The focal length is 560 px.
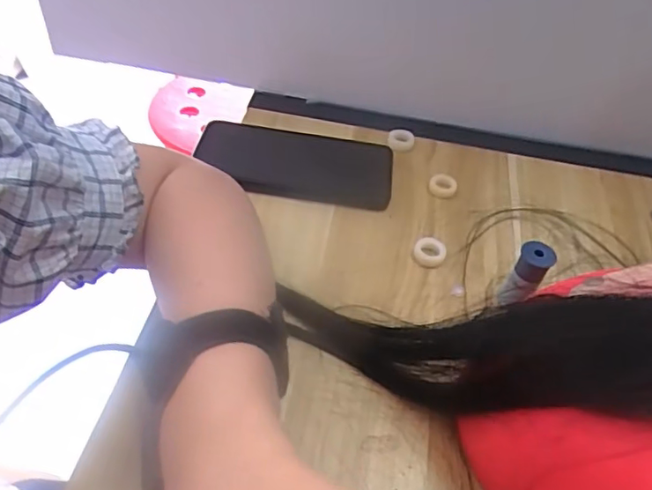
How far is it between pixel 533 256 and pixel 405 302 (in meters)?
0.088

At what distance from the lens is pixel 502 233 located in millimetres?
434

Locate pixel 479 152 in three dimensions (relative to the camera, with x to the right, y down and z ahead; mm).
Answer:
(141, -85, 509)

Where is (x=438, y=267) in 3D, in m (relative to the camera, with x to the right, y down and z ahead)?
(0.082, 0.016, 0.406)

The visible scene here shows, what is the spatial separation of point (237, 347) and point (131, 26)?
41.0 centimetres

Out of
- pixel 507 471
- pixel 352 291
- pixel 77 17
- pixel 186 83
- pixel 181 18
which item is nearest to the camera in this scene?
pixel 507 471

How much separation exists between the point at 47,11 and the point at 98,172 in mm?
352

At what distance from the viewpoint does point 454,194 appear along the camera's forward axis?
457 mm

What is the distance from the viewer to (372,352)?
33.0cm

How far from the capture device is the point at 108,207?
29.4cm

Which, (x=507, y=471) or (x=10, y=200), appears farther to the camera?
(x=507, y=471)

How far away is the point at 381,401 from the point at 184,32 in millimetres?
371

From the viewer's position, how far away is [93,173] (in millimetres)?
293

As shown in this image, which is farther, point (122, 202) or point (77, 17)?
point (77, 17)

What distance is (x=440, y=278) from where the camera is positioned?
40.2 cm

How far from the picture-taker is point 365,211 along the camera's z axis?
442 millimetres

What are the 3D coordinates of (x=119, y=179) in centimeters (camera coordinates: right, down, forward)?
(-11.2, -3.5, 30.1)

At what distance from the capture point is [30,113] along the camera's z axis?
10.38 inches

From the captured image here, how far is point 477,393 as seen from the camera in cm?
27.4

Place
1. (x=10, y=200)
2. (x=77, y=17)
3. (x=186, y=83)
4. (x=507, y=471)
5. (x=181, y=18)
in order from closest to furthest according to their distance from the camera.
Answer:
(x=10, y=200) → (x=507, y=471) → (x=181, y=18) → (x=77, y=17) → (x=186, y=83)

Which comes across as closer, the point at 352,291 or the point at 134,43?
the point at 352,291

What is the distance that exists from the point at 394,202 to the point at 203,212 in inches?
6.98

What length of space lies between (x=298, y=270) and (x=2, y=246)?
0.193m
